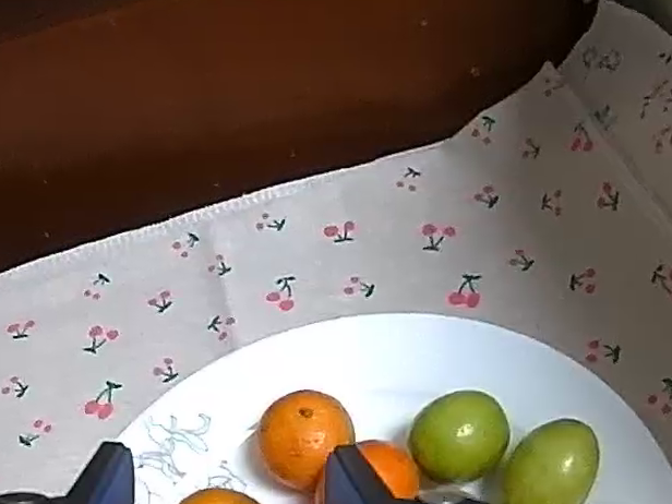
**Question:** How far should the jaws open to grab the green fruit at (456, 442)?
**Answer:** 31 millimetres

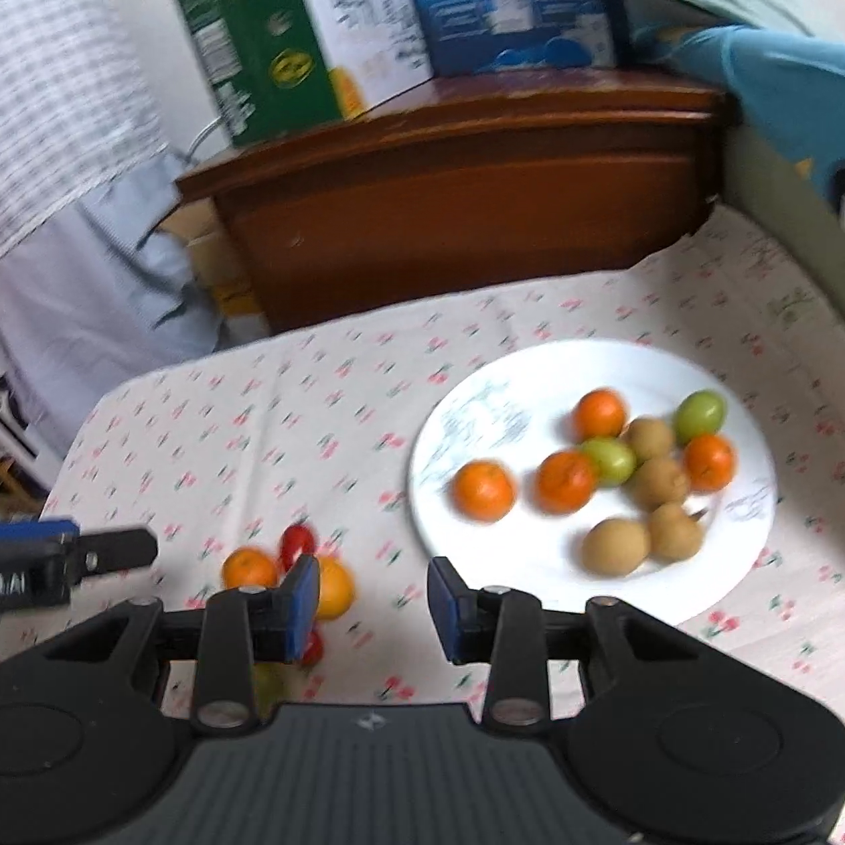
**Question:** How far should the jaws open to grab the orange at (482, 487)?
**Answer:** 32 millimetres

